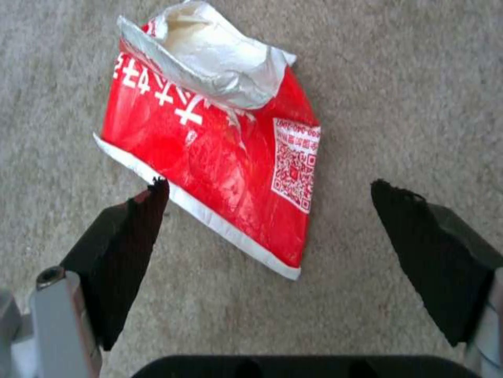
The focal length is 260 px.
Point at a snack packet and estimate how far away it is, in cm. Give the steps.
Pixel: (209, 157)
Edges: (116, 58), (313, 181)
Size in the image = sqrt((313 - 116)**2 + (181 - 58)**2) = 232 px
Actual size ~ 15.6 cm
Depth = focal length * actual size / size in the image = 260 * 15.6 / 232 = 17.5 cm
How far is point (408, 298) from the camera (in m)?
0.14
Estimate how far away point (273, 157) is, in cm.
14.8
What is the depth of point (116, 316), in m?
0.08
